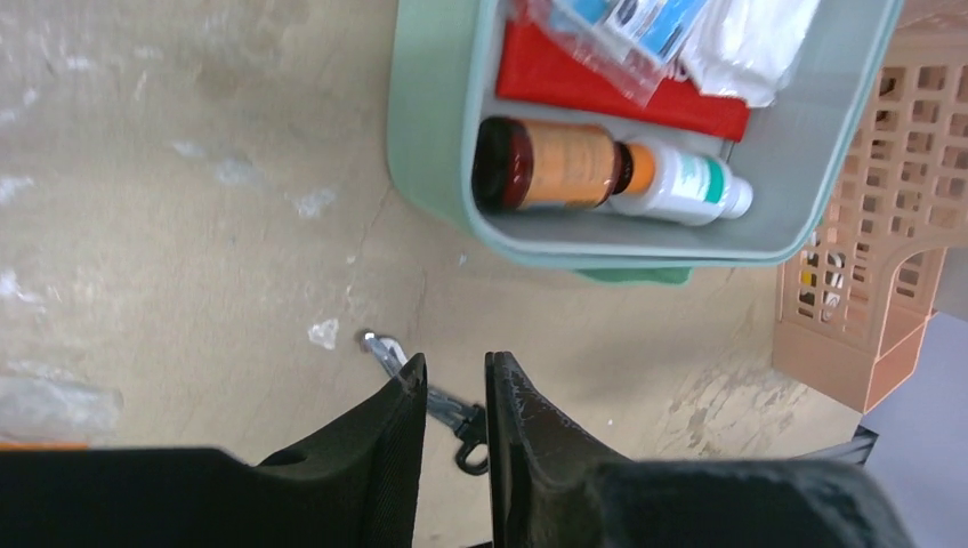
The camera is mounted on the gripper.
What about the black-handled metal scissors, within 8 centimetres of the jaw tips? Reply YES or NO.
NO.

